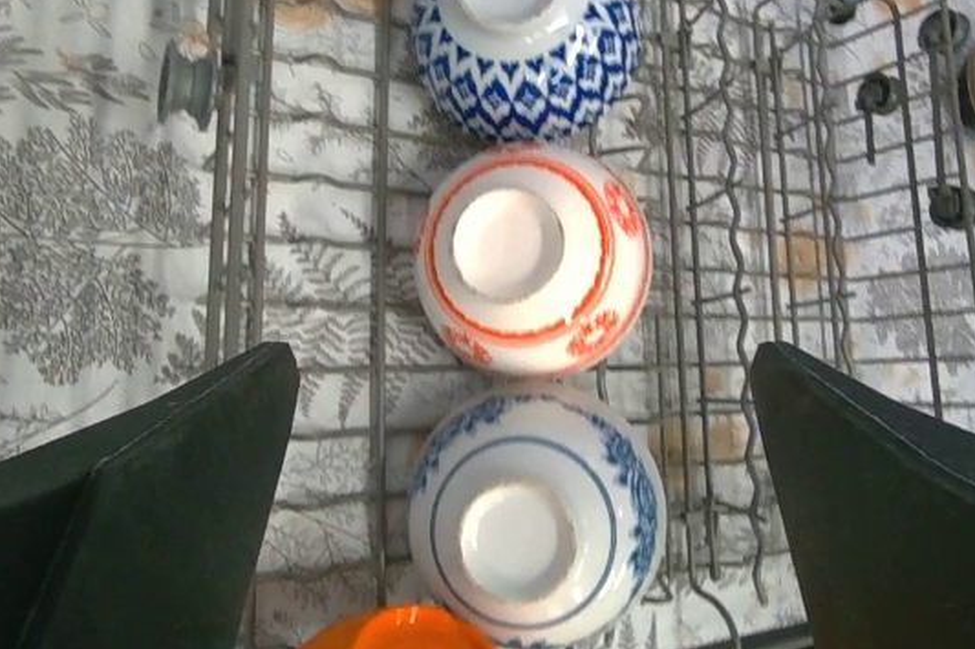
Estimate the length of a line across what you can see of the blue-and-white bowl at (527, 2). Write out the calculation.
Real span ≈ 10.5 cm
Edges: (414, 25), (639, 25)
Span in pixels = 639 − 414 = 225 px
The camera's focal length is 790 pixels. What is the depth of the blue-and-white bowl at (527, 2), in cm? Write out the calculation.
Distance from the camera = focal length × real span ÷ span in pixels = 790 × 10.5 ÷ 225 = 36.9 cm
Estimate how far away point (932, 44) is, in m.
0.54
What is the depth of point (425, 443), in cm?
35.6
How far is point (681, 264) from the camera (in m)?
0.48
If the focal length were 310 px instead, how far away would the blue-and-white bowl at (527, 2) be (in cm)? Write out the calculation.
Distance from the camera = focal length × real span ÷ span in pixels = 310 × 10.5 ÷ 225 = 14.5 cm
